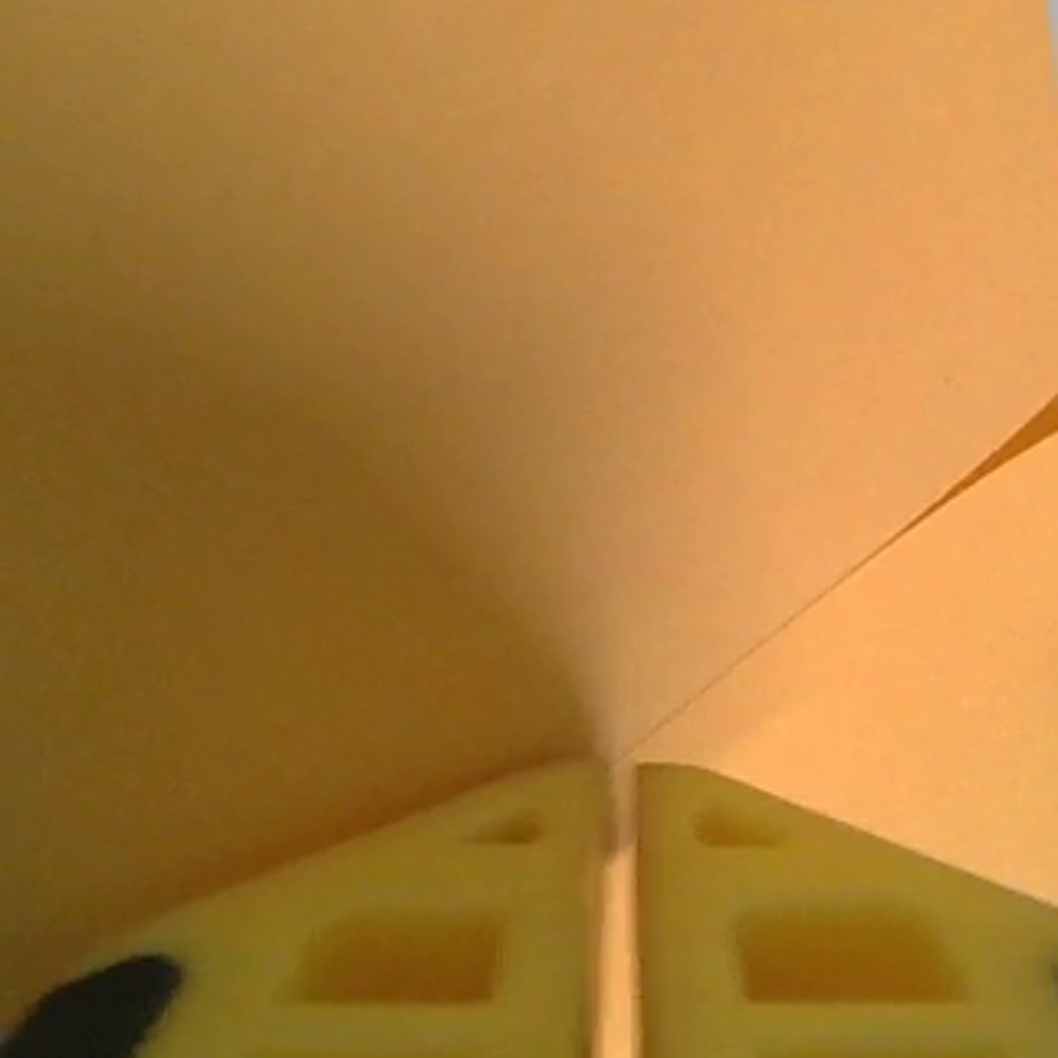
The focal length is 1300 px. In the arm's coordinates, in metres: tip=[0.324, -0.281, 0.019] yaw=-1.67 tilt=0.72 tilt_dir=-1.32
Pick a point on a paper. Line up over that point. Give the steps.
Paper: at (326, 156)
Spot straight below the gripper: (594, 809)
Error right in the image ≈ -0.020 m
Error up in the image ≈ 0.049 m
Image right, in the arm's axes = (cos(yaw), sin(yaw)) = (cos(-1.67), sin(-1.67)) = (-0.099, -0.995)
Image up, in the arm's axes = (-sin(yaw), cos(yaw)) = (0.995, -0.099)
Move = error right × image right + error up × image up = -0.020 × (-0.099, -0.995) + 0.049 × (0.995, -0.099) = (0.051, 0.015) m
New position = tip + move = (0.324, -0.281) + (0.051, 0.015) = (0.375, -0.266) m
Distance to move = √(0.051² + 0.015²) = 0.053 m
Lined up to begin with (within 0.02 m)? 0.053 ≥ 0.02, so no
